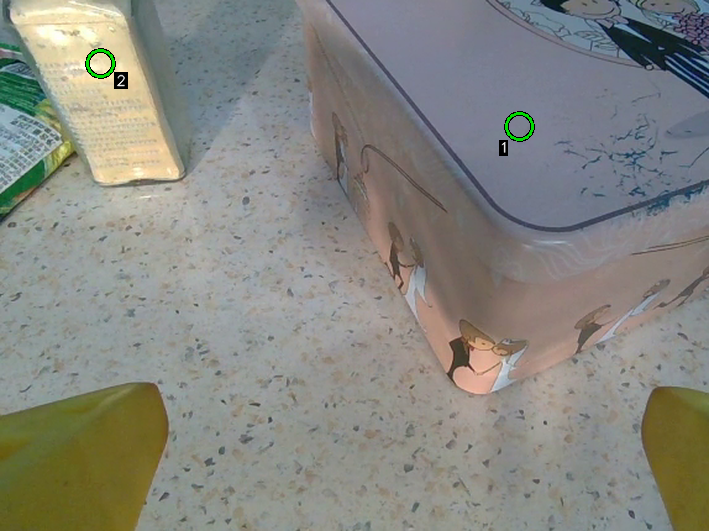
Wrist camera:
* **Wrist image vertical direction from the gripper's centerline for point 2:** up
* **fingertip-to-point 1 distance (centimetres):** 8.3
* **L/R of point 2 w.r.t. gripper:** left
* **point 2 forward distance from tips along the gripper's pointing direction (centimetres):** 12.0
